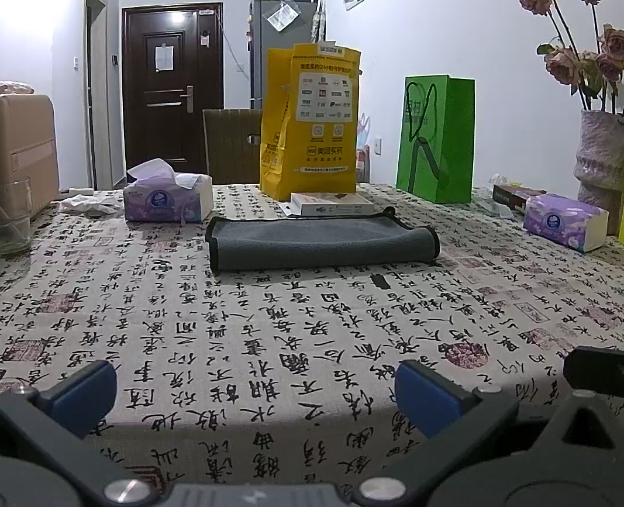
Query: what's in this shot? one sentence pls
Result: A gripper faces a table with a cloth covered in Chinese characters, holding a folded grey mat, paper bags, tissue packs and a vase of flowers, with a dark door behind.
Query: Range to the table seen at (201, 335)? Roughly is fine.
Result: Around 36 cm
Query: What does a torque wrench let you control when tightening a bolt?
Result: It lets you control how much torque is applied to the bolt.
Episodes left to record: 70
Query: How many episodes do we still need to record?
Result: There are 70 episodes left to record.
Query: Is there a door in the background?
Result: Yes, a dark one.
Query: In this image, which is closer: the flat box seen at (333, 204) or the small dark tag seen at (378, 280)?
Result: The small dark tag
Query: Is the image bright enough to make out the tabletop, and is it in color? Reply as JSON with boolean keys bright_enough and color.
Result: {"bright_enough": true, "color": true}
